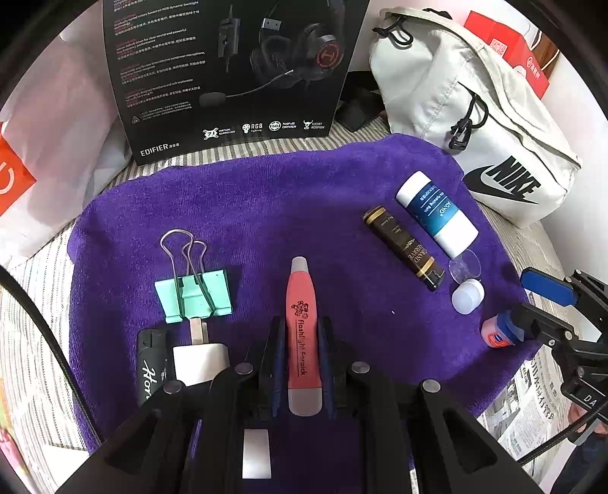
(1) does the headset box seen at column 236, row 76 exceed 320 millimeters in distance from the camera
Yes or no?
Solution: no
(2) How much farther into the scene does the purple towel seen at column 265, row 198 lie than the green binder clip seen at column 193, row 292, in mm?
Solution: about 47 millimeters
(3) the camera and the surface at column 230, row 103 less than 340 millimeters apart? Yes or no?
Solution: yes
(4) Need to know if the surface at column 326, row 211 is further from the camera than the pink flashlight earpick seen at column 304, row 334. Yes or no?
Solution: yes
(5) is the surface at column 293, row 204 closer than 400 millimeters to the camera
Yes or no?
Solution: yes
